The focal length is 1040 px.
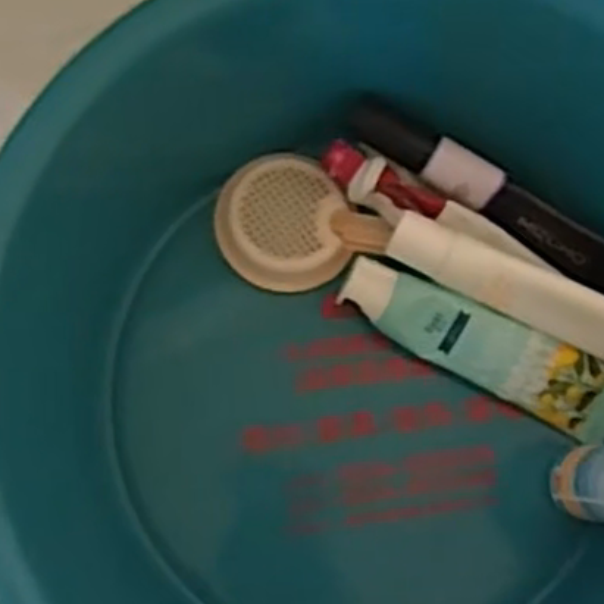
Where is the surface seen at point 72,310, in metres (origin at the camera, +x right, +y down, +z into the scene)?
(-0.106, 0.004, 0.492)

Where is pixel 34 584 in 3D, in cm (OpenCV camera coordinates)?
(-10.4, 11.0, 40.6)

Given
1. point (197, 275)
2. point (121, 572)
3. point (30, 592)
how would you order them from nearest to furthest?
point (30, 592)
point (121, 572)
point (197, 275)

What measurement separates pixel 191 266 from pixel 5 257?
14.6 centimetres

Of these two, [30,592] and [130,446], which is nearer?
[30,592]

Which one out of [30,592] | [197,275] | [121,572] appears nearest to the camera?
[30,592]

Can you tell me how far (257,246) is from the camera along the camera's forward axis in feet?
1.805

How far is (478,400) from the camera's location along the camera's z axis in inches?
21.71

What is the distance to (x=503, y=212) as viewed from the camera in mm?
545

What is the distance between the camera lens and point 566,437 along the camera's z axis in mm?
549

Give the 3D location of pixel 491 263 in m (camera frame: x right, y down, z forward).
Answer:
(0.095, -0.019, 0.515)

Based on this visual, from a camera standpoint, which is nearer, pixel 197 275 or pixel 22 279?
pixel 22 279

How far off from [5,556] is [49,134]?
0.168 meters

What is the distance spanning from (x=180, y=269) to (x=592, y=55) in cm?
23.4

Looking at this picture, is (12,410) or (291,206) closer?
(12,410)

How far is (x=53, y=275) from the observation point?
18.31 inches

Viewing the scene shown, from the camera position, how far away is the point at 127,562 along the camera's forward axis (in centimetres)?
51.4

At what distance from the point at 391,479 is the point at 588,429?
0.111 m

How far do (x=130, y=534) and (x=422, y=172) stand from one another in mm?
237

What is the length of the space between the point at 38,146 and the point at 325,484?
0.225m

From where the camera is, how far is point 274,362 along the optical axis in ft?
1.825

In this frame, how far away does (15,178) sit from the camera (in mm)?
426

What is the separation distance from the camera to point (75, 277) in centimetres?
49.0
